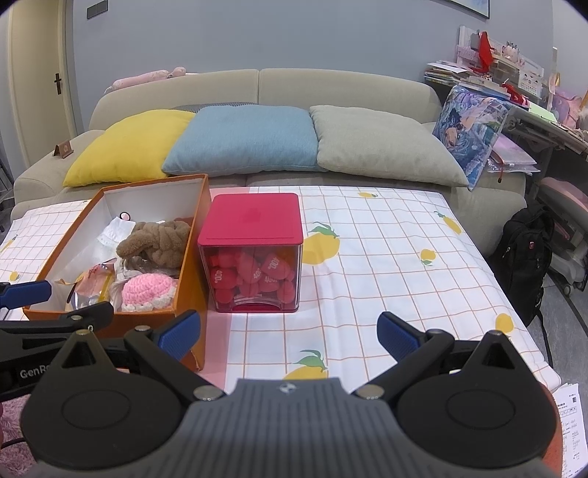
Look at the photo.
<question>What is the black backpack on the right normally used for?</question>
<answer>It is used for carrying belongings on your back.</answer>
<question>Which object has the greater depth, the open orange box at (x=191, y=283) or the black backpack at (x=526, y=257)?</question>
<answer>The black backpack is farther.</answer>
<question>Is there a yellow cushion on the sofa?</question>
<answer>Yes, there is.</answer>
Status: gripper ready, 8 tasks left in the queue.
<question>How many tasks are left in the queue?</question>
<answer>8 tasks</answer>
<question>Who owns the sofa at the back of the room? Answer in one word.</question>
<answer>Unknown</answer>
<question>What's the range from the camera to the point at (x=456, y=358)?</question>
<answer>The camera is 7.4 centimetres from the point at (x=456, y=358).</answer>
